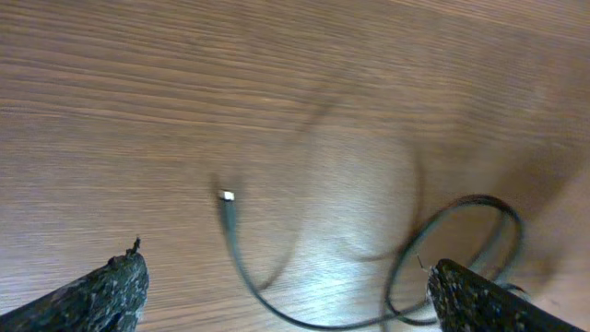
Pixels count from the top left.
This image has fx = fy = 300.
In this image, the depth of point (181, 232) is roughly 8.5 in.
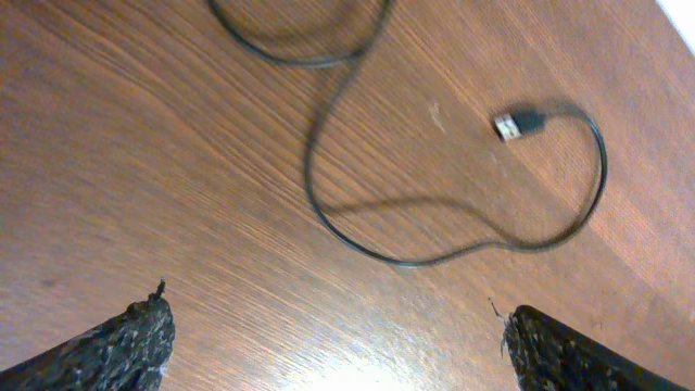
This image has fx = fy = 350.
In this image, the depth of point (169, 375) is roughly 7.1 in.
